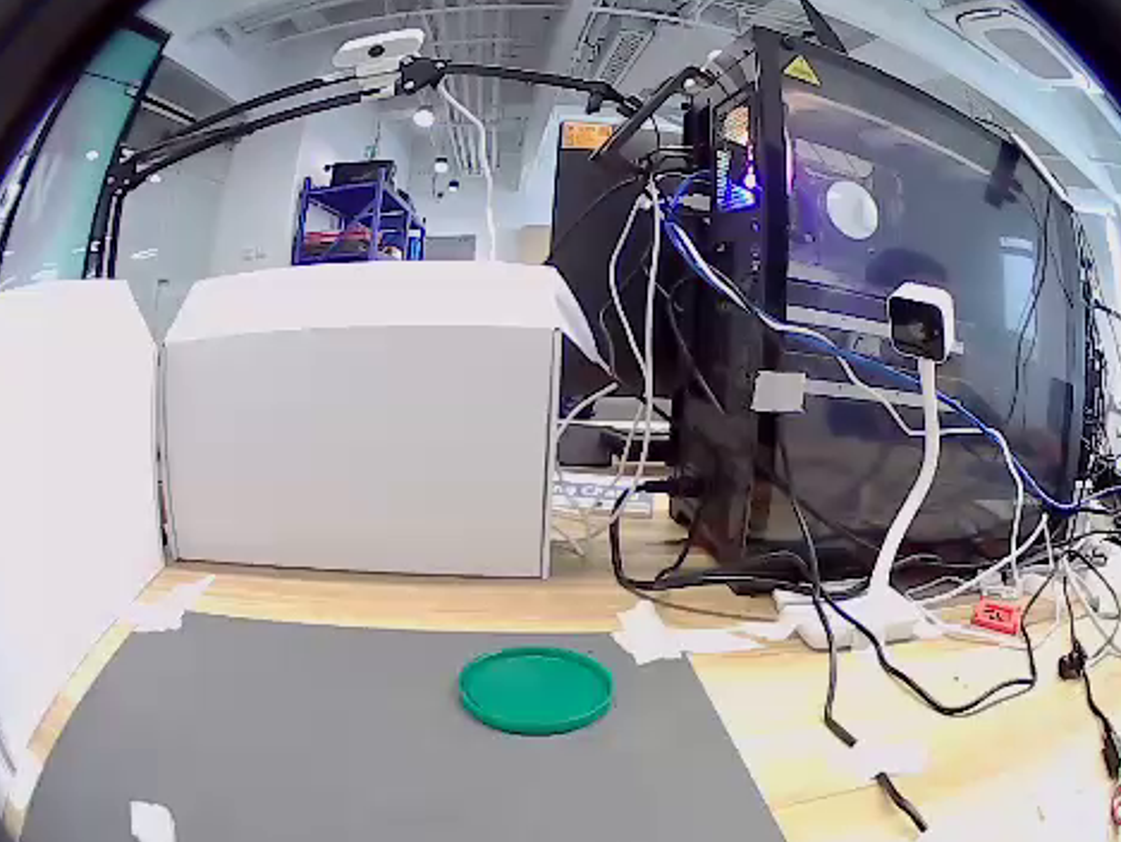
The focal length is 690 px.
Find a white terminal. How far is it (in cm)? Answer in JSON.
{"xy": [154, 826], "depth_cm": 18.3}
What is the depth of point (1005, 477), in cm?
54.7
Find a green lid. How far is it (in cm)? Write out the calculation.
Location: (536, 687)
Edges: (460, 691), (613, 691)
Apparent size = 613 - 460 = 153 px
Physical size ≈ 8.5 cm
Depth = focal length · physical size / apparent size = 690 · 8.5 / 153 = 38.3 cm
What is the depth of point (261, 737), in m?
0.290
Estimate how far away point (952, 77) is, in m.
2.208
